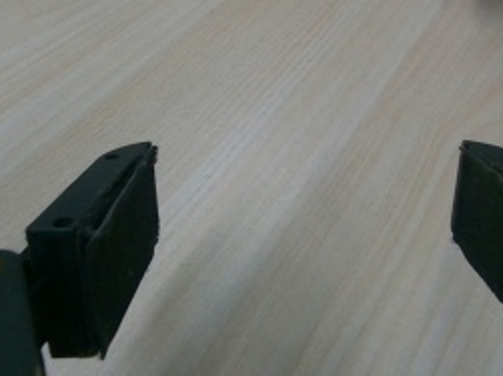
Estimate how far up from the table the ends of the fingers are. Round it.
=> 0.03 m
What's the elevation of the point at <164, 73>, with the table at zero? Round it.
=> 0.00 m
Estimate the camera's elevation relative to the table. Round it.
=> 0.13 m
